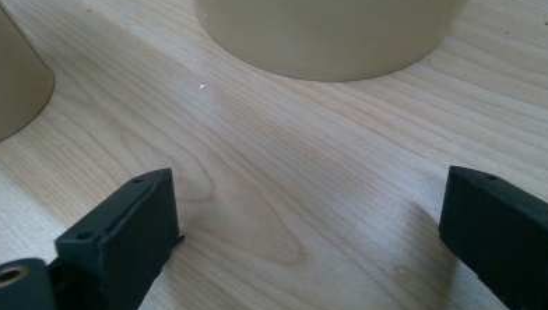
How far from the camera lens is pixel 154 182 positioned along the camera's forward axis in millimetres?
73

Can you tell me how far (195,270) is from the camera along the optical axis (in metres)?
0.093

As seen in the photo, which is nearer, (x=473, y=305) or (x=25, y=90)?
(x=473, y=305)

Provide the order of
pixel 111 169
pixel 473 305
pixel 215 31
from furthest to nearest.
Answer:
pixel 215 31, pixel 111 169, pixel 473 305

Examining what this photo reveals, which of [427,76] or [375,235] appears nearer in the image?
[375,235]

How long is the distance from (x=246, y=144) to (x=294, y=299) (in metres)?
0.056

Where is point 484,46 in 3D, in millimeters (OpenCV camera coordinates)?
(97, -50, 136)

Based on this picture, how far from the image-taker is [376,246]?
9.5 centimetres

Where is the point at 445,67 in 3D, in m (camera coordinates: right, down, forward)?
(0.075, -0.038, 0.131)

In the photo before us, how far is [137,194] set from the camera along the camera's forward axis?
0.223 ft

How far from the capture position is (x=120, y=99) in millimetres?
127

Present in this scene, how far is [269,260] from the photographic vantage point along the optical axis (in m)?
0.094

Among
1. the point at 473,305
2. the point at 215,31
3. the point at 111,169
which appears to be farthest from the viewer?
the point at 215,31

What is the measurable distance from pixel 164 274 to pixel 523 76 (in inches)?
6.35

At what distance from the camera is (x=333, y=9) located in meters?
0.098

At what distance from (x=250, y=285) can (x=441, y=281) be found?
0.057 m

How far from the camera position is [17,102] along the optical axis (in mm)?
115

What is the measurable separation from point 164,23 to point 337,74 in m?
0.089

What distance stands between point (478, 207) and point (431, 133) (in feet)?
0.165

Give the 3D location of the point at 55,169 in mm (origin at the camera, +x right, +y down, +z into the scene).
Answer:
(-79, 5, 111)

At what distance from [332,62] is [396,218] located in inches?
2.48

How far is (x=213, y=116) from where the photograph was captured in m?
0.121

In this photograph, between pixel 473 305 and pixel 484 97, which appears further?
pixel 484 97
